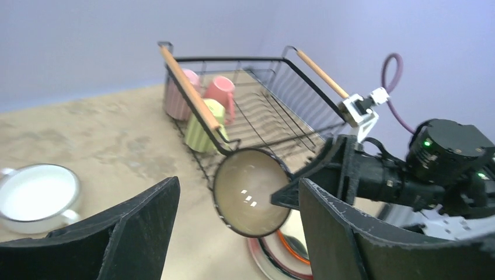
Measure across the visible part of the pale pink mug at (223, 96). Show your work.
Physical size: about 9.5 cm
Endpoints: (211, 81), (234, 110)
Apparent size = sqrt((234 - 211)^2 + (110 - 81)^2) = 37 px
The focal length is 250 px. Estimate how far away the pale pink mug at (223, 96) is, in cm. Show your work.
Distance = focal length * physical size / apparent size = 250 * 9.5 / 37 = 64.2 cm
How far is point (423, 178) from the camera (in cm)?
29.4
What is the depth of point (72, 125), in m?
0.561
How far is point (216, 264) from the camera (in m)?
0.472
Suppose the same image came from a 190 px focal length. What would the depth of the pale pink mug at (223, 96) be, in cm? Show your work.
Distance = focal length * physical size / apparent size = 190 * 9.5 / 37 = 48.8 cm
